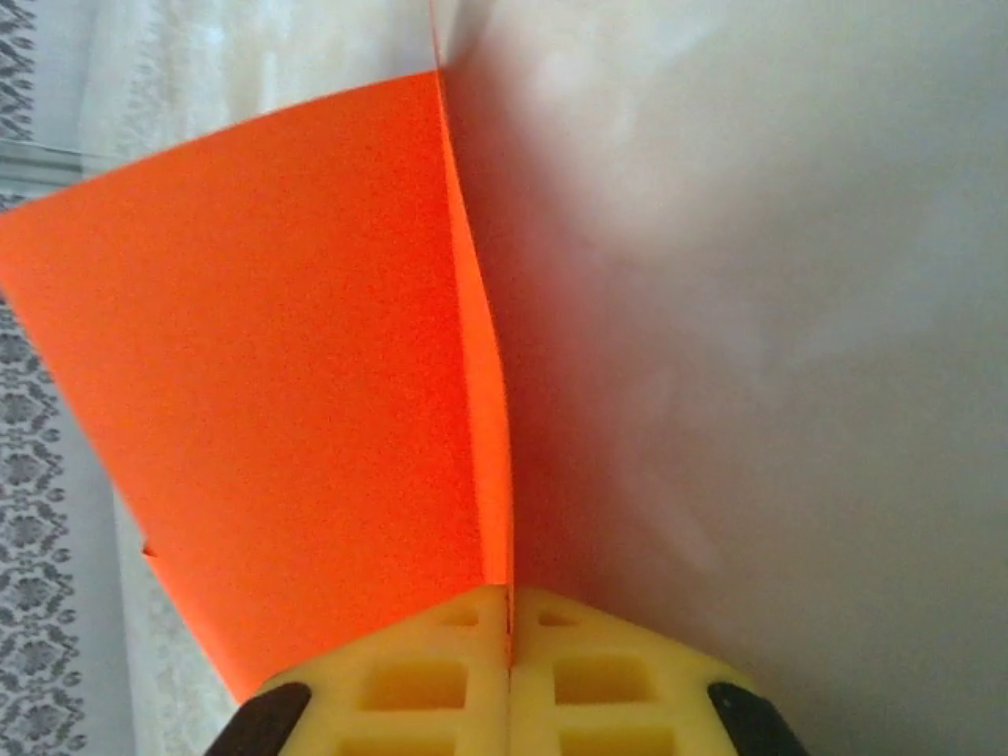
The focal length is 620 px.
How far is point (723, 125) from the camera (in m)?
0.072
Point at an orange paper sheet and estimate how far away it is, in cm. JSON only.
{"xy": [254, 311], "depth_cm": 10.5}
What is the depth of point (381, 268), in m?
0.108
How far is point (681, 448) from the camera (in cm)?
8.0
